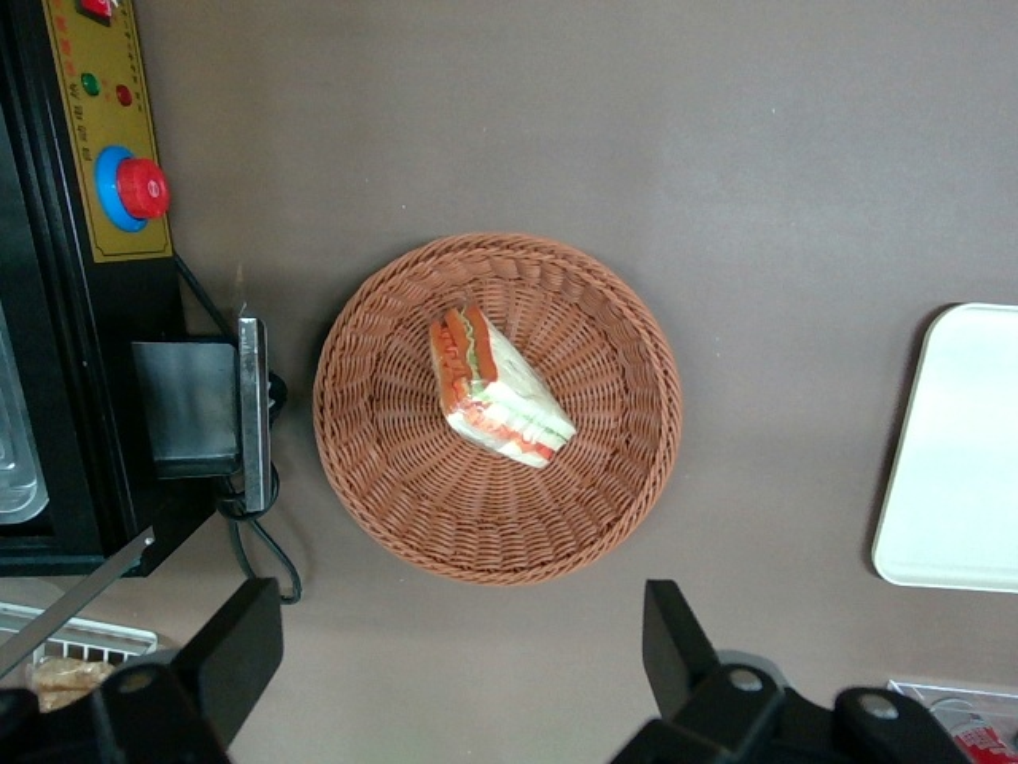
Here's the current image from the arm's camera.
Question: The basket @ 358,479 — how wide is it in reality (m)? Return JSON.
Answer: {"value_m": 0.294}

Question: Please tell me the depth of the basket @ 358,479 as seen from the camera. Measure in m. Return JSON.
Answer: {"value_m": 0.523}

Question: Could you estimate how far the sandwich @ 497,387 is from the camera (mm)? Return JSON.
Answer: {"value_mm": 404}

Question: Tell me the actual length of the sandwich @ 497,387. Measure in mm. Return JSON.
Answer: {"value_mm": 146}

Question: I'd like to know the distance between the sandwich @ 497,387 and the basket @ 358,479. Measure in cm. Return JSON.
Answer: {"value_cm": 18.7}

